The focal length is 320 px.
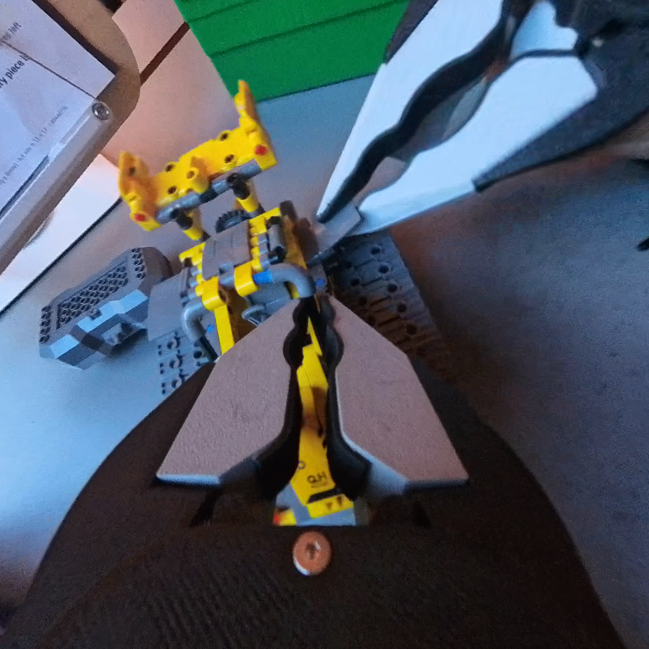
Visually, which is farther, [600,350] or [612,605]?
[600,350]

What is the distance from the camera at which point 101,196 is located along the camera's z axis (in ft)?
1.047

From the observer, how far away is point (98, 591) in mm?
44

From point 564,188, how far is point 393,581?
26.5 centimetres

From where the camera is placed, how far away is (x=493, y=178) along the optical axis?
0.119 m

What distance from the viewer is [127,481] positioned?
0.062 metres

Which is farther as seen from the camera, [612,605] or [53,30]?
[53,30]

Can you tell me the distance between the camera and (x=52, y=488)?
21.7cm

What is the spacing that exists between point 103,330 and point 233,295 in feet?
0.464

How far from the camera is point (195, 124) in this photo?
0.335m

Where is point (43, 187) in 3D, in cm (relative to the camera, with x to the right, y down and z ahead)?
(-20.8, -10.1, 22.9)

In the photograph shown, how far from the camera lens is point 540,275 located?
203 mm

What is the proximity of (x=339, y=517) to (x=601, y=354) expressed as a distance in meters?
0.171

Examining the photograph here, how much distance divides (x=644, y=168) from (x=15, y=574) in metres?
0.490

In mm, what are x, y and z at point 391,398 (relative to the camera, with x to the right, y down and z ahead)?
(17, 20, 83)

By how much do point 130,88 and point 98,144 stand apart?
0.061 metres

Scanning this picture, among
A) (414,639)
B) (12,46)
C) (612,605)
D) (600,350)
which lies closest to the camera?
(414,639)

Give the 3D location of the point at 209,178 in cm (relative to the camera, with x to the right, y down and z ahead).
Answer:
(-5.3, -6.7, 14.5)

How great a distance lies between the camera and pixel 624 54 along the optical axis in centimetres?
9.9

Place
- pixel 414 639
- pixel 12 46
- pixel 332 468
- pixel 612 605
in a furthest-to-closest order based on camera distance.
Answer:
pixel 12 46 → pixel 612 605 → pixel 332 468 → pixel 414 639

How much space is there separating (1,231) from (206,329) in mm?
192

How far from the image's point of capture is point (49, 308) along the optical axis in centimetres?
23.3

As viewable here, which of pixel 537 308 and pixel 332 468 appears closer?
pixel 332 468
